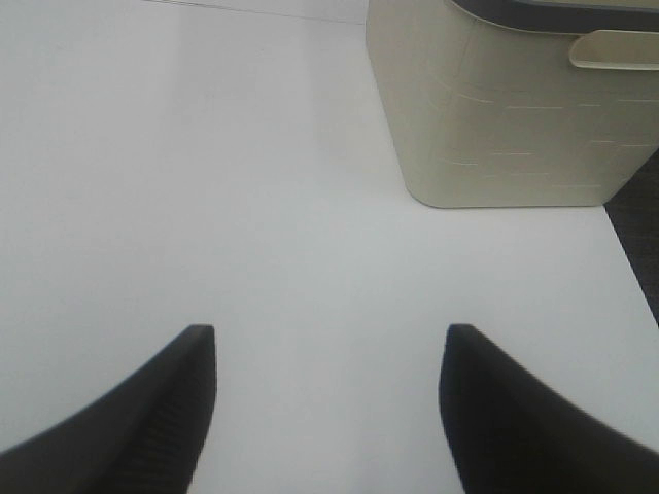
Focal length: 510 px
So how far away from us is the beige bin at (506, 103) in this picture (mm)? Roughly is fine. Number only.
380
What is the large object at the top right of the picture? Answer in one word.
Bin
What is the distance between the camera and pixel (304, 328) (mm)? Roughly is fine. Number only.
387
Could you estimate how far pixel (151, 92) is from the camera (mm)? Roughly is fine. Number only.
546
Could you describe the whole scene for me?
A beige bin-like container with a dark band near its top stands at the upper right of a plain, pale surface. Two dark, blurry gripper fingers reach in from the bottom corners. The rest of the surface is empty.
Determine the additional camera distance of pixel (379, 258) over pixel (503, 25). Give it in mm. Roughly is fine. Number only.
103
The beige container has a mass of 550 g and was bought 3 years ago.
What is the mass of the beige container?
The beige container has a mass of 550 g.
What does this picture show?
It shows a mostly empty pale surface with a beige container at the upper right and two dark gripper fingers at the bottom.
